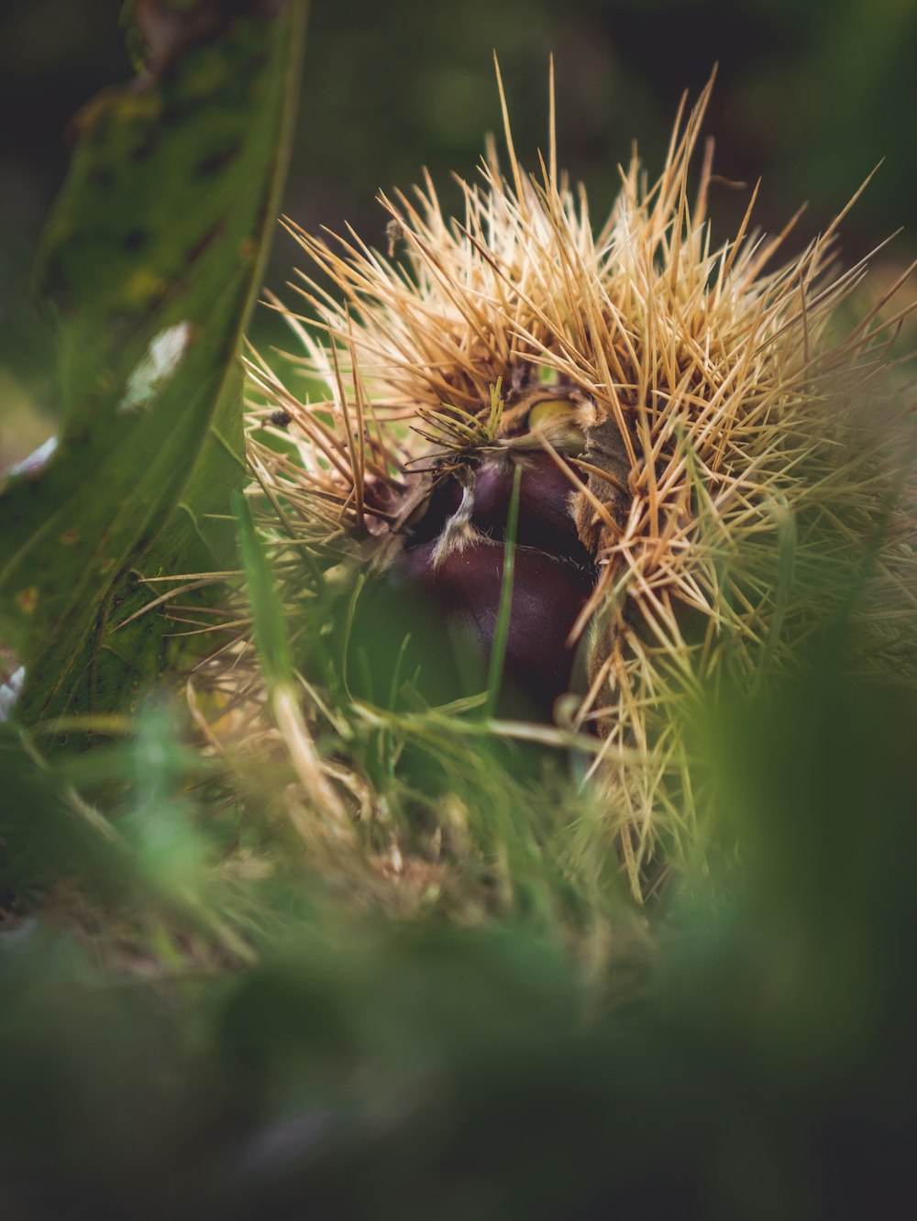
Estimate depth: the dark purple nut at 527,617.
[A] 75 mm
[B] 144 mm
[B]
